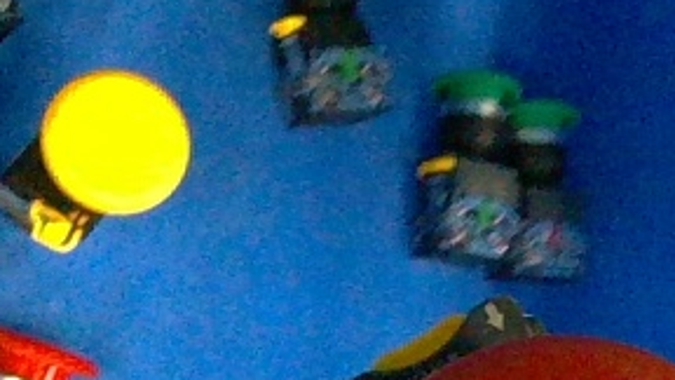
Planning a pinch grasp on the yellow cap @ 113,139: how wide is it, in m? 0.035 m
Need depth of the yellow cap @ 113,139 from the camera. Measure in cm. 22.8 cm
